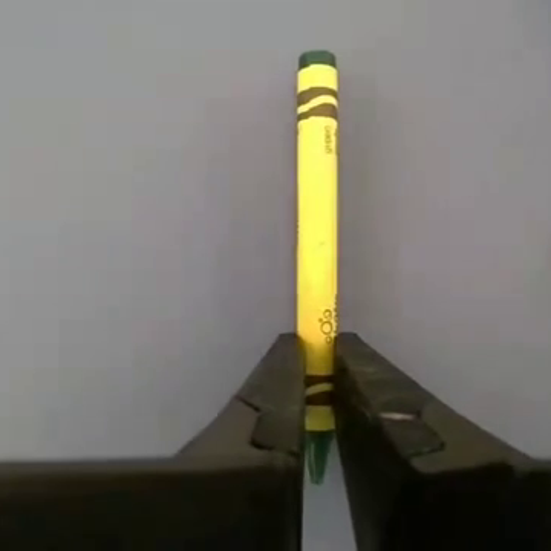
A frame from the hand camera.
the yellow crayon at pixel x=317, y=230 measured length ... 89 millimeters
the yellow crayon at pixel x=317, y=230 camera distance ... 100 millimeters
